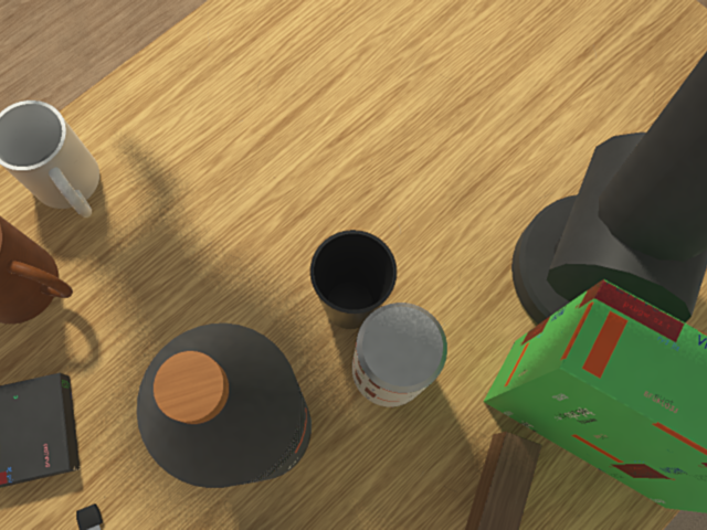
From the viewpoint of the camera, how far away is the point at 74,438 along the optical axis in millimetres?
572

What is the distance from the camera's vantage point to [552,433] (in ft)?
1.83

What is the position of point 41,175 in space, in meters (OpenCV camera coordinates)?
(-0.266, -0.077, 0.569)

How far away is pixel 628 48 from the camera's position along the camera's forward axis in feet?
2.32

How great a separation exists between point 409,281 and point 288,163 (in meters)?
0.16

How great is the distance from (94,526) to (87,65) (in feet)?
4.21

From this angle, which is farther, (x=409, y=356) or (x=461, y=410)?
(x=461, y=410)

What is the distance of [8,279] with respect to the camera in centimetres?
53.2

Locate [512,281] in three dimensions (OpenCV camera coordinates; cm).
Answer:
(14.7, 1.5, 63.2)

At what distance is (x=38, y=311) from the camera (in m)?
0.60

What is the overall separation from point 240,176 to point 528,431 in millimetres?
354

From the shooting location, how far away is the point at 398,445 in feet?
1.92

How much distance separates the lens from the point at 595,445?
516 millimetres

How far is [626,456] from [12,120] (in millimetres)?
569

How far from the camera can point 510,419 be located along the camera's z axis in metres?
0.59

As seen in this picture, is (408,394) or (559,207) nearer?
(408,394)
